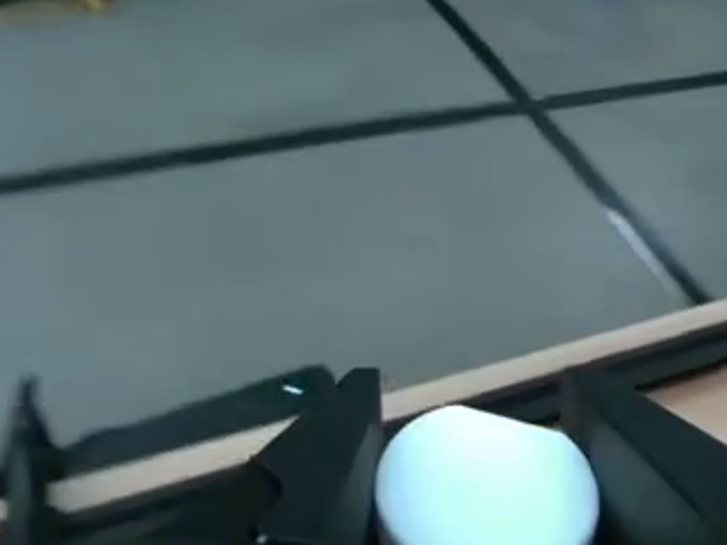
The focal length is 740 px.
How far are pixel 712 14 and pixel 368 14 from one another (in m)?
1.34

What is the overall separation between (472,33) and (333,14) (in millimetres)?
482

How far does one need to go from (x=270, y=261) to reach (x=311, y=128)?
1.740 ft

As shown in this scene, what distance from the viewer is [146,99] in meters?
2.13

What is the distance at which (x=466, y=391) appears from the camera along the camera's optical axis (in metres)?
0.37

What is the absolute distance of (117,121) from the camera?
6.732ft

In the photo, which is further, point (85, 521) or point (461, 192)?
point (461, 192)

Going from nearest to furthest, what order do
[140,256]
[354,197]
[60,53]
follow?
[140,256] → [354,197] → [60,53]

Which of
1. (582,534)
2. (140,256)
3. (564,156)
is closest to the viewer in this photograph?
(582,534)

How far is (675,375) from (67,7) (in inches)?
100.11

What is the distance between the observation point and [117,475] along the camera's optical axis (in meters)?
0.33

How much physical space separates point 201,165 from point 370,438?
1.92 metres

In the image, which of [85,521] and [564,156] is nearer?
[85,521]

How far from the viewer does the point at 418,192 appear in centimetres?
190.5

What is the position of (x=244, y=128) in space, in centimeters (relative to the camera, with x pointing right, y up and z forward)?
(-32.2, 39.5, 205.9)

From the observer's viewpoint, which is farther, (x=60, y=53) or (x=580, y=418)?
(x=60, y=53)

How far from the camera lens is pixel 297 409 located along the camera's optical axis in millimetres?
806

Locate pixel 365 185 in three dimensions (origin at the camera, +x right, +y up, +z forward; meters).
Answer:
(0.009, 0.222, 1.909)

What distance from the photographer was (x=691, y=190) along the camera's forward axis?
1.97 m

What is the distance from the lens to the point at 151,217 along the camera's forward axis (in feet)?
5.88

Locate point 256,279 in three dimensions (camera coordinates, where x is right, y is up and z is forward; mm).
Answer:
(-235, -15, 1662)

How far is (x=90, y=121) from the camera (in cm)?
204.4

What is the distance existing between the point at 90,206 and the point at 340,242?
0.61 m
